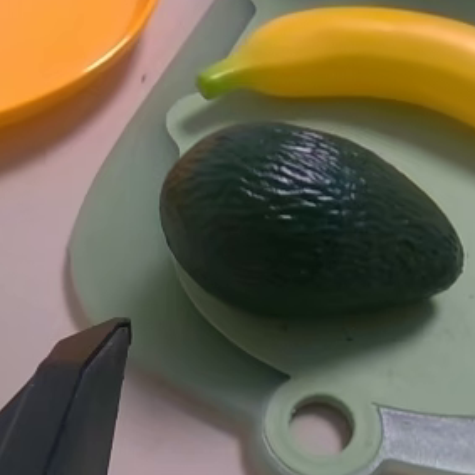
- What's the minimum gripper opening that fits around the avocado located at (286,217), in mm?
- 52 millimetres
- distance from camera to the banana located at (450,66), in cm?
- 25.3 centimetres
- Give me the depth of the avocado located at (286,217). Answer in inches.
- 6.8 inches
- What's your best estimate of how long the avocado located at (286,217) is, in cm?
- 8.5 centimetres
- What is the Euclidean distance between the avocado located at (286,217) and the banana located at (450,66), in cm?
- 12.6 centimetres
